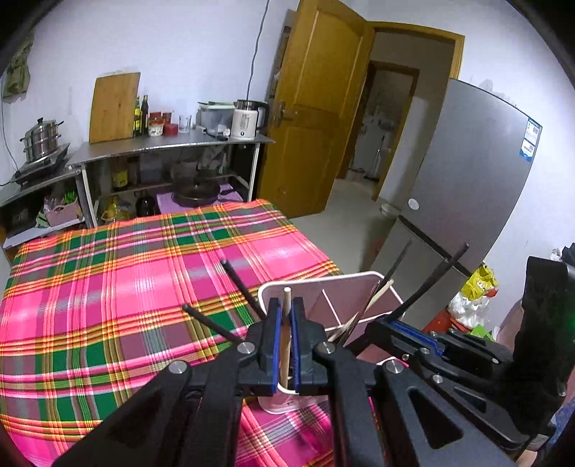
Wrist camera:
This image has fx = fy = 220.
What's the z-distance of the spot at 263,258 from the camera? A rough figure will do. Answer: That's 0.4 metres.
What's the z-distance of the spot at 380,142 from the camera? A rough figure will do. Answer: That's 3.4 metres.
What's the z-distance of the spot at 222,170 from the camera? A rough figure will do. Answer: That's 1.5 metres.
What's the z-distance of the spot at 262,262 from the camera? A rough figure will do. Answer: That's 0.4 metres.
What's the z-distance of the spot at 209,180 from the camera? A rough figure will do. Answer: That's 1.3 metres.
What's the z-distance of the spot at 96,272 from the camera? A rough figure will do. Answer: That's 0.3 metres.
